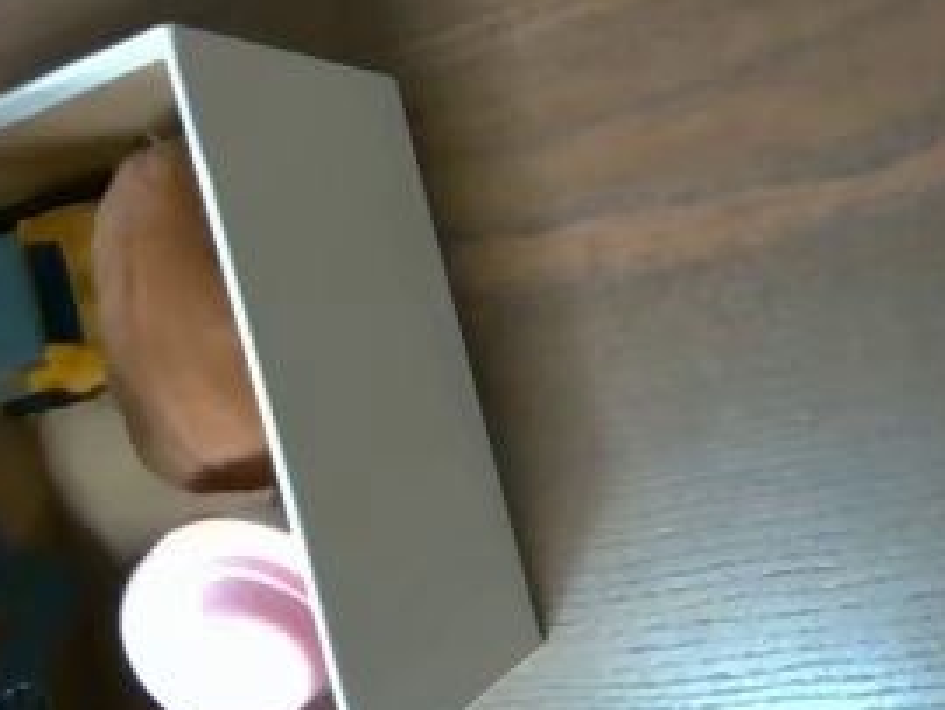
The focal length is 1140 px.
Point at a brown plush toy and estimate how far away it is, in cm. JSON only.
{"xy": [180, 368], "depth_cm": 30.3}
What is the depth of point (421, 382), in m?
0.334
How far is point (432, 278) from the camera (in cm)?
35.2
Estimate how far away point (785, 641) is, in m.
0.332
